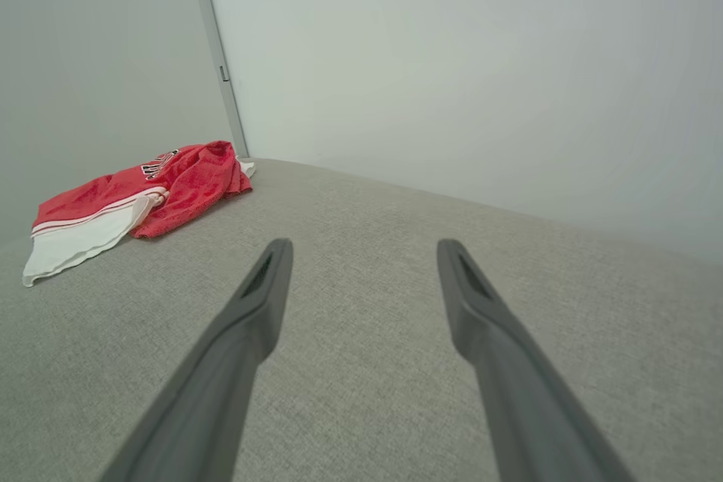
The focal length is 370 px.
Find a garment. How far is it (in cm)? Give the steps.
Pixel: (142, 200)
Endpoints: (34, 243), (241, 162)
Size in the image = sqrt((241 - 34)^2 + (243 - 162)^2) = 222 px
Physical size: about 24.6 cm
Depth = focal length * physical size / size in the image = 370 * 24.6 / 222 = 41.0 cm
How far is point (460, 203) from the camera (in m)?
0.420
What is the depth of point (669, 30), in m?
0.382
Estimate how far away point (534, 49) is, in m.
0.472
